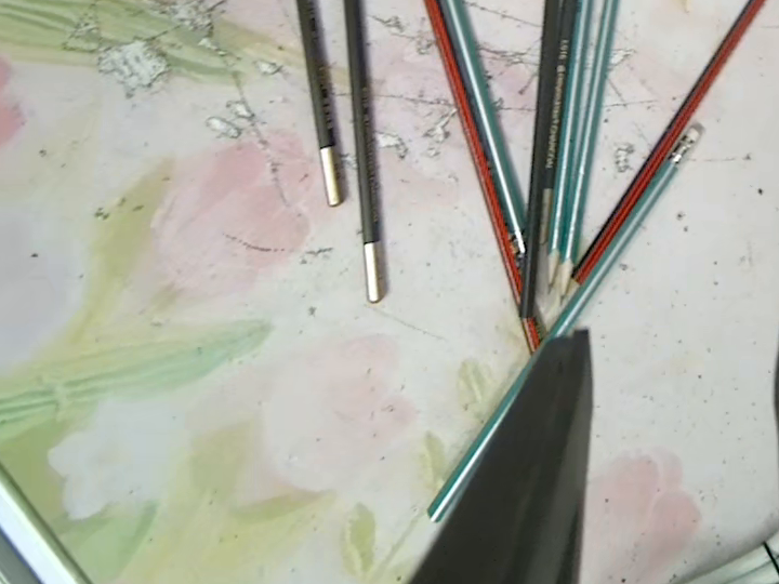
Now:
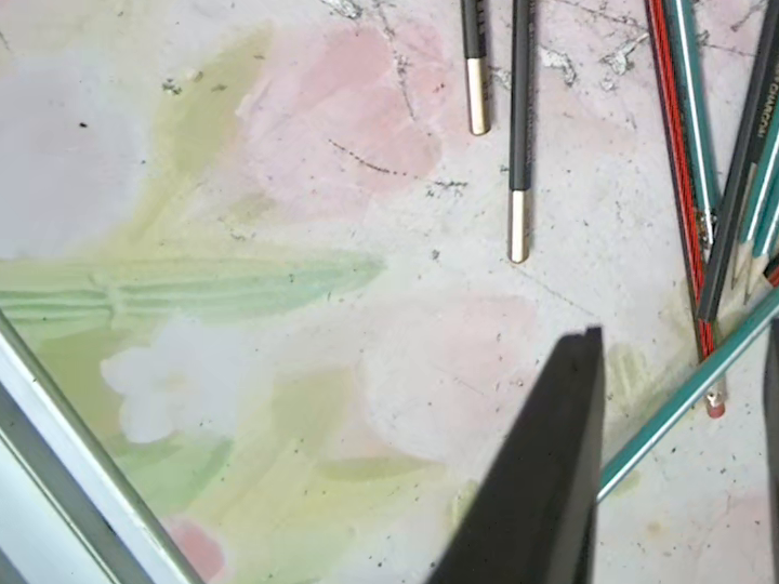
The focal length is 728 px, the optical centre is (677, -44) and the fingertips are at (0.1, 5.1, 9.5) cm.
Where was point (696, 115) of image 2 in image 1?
[499, 161]
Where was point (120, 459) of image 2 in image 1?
[65, 537]
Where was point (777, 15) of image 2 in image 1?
[548, 75]
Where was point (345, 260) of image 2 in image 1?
[241, 328]
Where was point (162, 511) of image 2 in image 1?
[101, 580]
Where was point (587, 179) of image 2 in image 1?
[424, 228]
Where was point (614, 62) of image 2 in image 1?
[434, 134]
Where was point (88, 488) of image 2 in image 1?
[39, 570]
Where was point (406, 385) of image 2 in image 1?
[297, 427]
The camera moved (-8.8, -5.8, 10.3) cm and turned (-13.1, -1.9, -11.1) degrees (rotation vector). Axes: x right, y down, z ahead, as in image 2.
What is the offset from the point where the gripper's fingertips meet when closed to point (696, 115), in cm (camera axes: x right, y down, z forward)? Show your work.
Same point in image 1: (499, 161)
Lens distortion: small
Without the rotation = (499, 161) rotated by (13.1, 1.9, 11.1) degrees = (511, -44)
Disparity in x = 511 - 696 = -185 px
Pixels from centre = 511 - 677 = -166 px
Depth = (focal length * move right - pixels from centre * move ahead) / disparity = (728 * (-8.8) - (-166) * 10.3) / (-185) = (-6406.4 - (-1709.8)) / (-185) = -4696.6 / (-185) = 25.4 cm
Right of the camera: about 0.7 cm
Down from the camera: about 5.2 cm
Offset = (right, down, depth) - fingertips = (0.7, 5.2, 25.4) - (0.1, 5.1, 9.5) = (0.6, 0.1, 15.9) cm
Between the fingers? no
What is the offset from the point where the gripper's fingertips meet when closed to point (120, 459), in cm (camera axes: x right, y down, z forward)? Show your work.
Same point in image 1: (65, 537)
Lens distortion: small
Without the rotation = (65, 537) rotated by (13.1, 1.9, 11.1) degrees = (102, 192)
Disparity in y = 192 - 459 = -267 px
Pixels from centre = 192 - (-44) = 236 px
Depth = (focal length * move down - pixels from centre * move ahead) / disparity = (728 * (-5.8) - 236 * 10.3) / (-267) = (-4222.4 - 2430.8) / (-267) = -6653.2 / (-267) = 24.9 cm
Right of the camera: about -19.1 cm
Down from the camera: about 16.1 cm
Offset = (right, down, depth) - fingertips = (-19.1, 16.1, 24.9) - (0.1, 5.1, 9.5) = (-19.2, 11.0, 15.4) cm
Between the fingers? no
